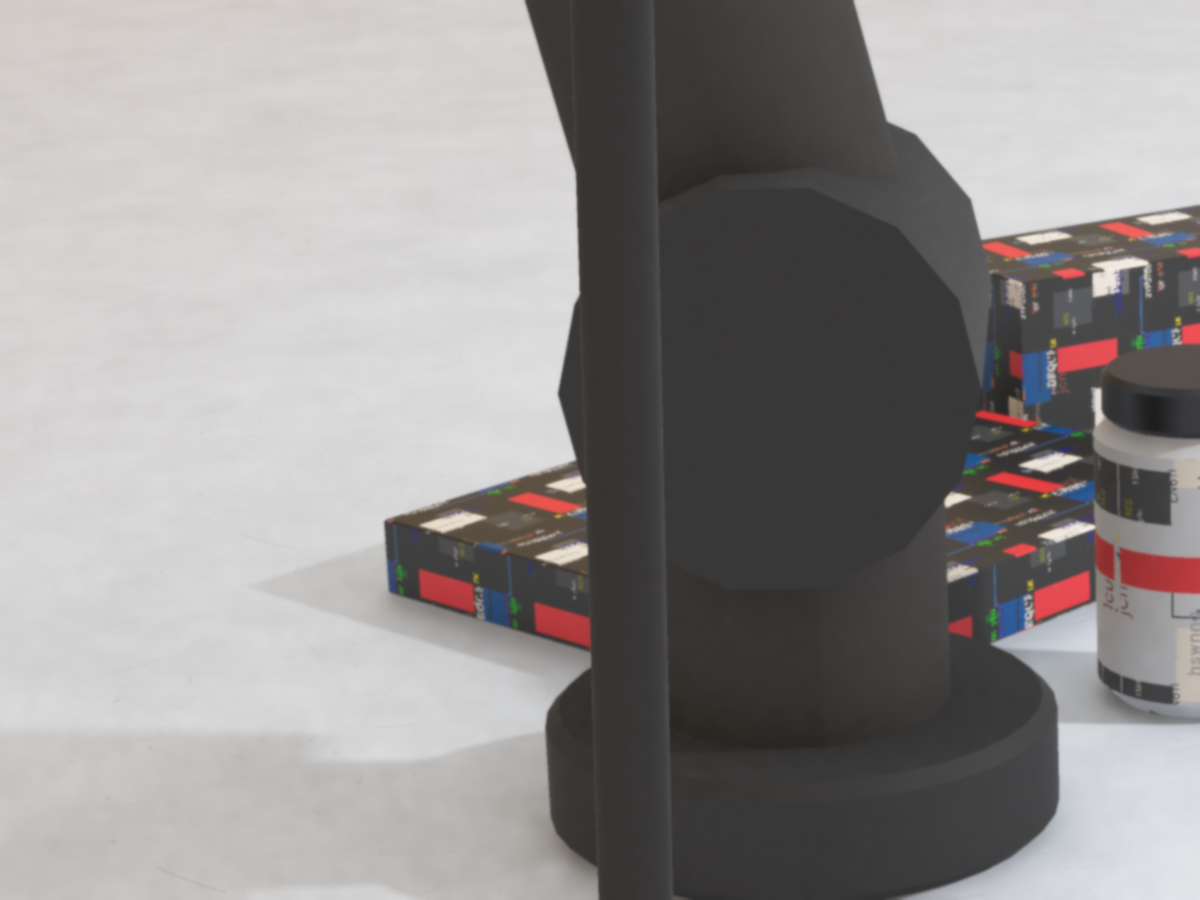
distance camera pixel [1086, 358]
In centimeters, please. ~138.1 centimetres
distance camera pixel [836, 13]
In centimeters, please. ~100.3 centimetres
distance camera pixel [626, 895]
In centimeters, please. ~60.0 centimetres
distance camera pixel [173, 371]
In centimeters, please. ~160.4 centimetres
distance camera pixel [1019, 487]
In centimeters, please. ~128.6 centimetres
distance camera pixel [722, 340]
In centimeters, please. ~98.6 centimetres
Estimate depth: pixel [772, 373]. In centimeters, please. ~98.7 centimetres
